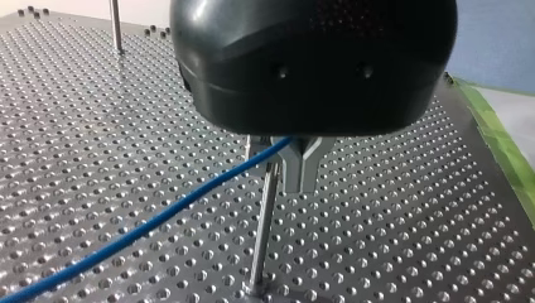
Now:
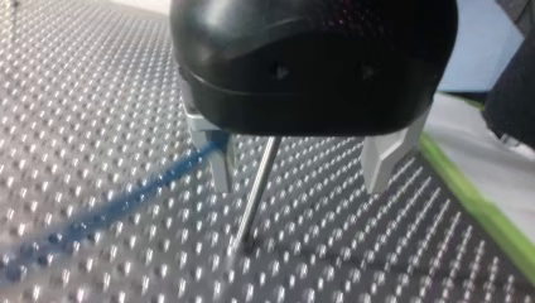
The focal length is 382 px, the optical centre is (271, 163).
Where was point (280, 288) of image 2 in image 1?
out of view
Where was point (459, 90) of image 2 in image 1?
out of view
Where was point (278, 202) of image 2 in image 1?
[306, 245]
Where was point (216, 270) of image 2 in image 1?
out of view
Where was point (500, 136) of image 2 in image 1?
out of view
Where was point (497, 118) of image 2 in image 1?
out of view
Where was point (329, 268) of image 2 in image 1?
out of view
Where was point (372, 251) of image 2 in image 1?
out of view
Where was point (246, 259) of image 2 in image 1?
out of view
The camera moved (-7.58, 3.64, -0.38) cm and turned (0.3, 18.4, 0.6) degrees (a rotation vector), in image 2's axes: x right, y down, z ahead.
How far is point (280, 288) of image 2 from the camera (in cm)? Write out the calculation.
Same point in image 1: out of view, so can't triangulate
Estimated depth: about 23.7 cm
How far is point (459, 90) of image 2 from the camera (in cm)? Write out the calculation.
Same point in image 1: out of view, so can't triangulate
Estimated depth: about 89.9 cm
